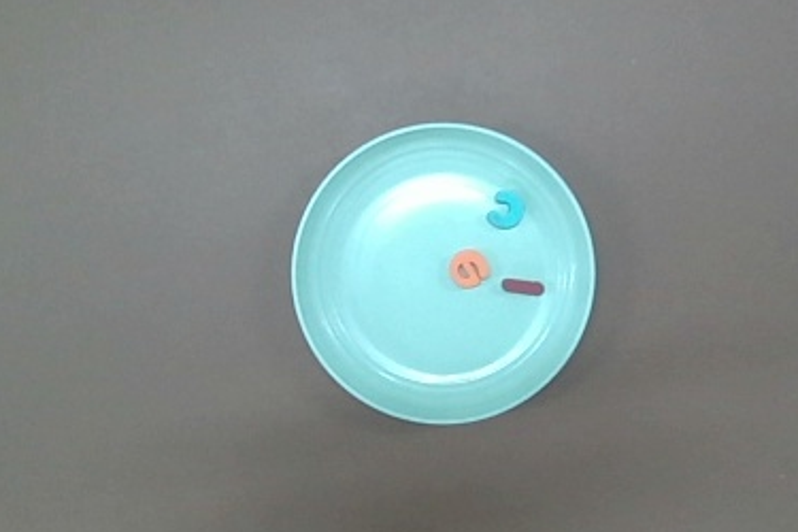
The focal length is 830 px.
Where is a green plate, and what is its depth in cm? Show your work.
Position in the image: (428, 347)
Edges: (292, 273), (594, 273)
Size in pixels = 594 − 292 = 302 px
Real size ≈ 19.7 cm
Depth = focal length × real size / size in pixels = 830 × 19.7 / 302 = 54.1 cm
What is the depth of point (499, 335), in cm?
56.0
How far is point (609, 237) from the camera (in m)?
0.567
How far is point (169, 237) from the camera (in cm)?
55.0
